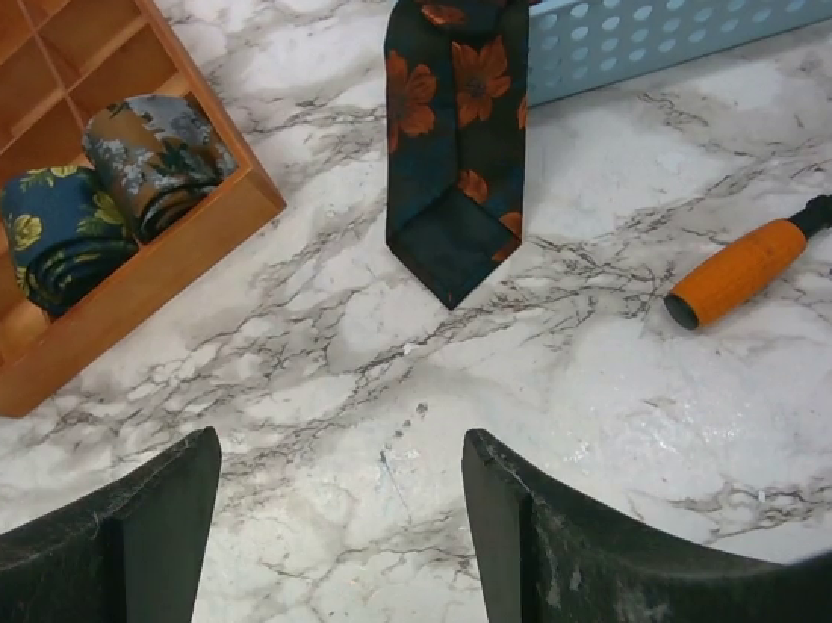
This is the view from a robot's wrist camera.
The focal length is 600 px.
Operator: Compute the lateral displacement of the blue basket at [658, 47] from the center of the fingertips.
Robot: About 16.7 cm right.
